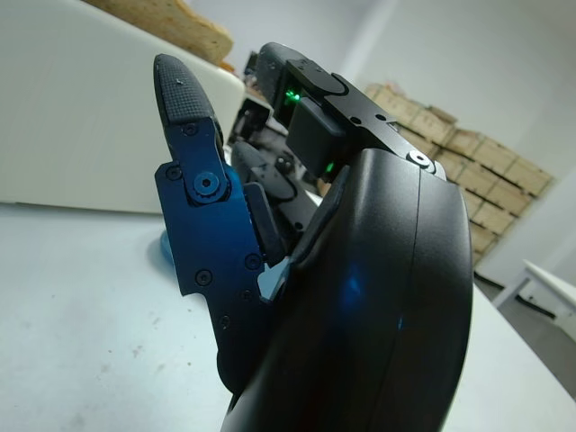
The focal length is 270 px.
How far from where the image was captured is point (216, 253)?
0.073m

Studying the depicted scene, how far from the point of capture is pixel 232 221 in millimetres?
75

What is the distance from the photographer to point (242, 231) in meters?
0.075

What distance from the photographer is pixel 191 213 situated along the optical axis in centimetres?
7.5

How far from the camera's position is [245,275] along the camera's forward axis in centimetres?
7.3

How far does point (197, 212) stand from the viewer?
0.245ft

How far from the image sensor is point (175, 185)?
0.076 m

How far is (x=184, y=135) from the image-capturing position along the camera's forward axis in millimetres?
78
